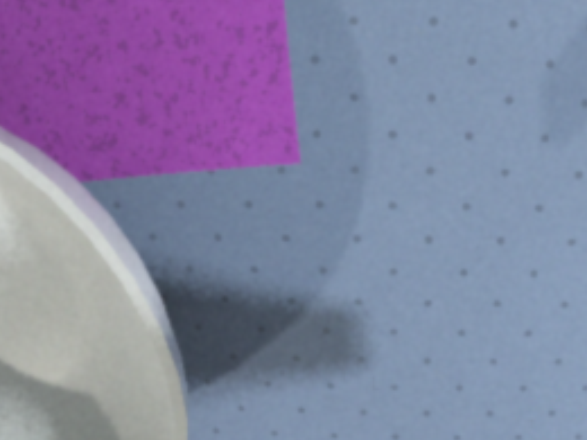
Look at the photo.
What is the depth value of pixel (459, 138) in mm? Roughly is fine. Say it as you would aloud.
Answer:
one hundred sixty-four millimetres
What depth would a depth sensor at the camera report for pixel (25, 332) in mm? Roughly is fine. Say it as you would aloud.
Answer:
two hundred one millimetres
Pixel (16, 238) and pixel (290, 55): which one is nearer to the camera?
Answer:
pixel (290, 55)
